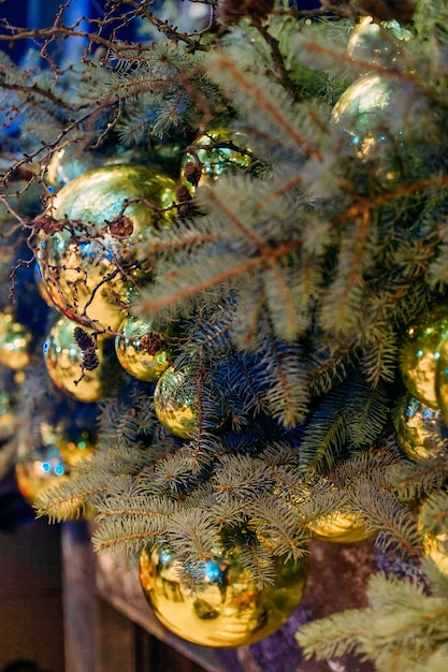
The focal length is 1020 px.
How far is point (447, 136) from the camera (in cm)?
74.1
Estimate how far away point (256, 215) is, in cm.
73.0
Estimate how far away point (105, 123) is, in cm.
105.1
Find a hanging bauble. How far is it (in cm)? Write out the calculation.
Location: (221, 599)
Endpoints: (144, 590), (297, 603)
Size in pixels = √((297 - 144)² + (603 - 590)²) = 154 px
Actual size ≈ 13.8 cm
Depth = focal length × actual size / size in pixels = 1020 × 13.8 / 154 = 91.4 cm
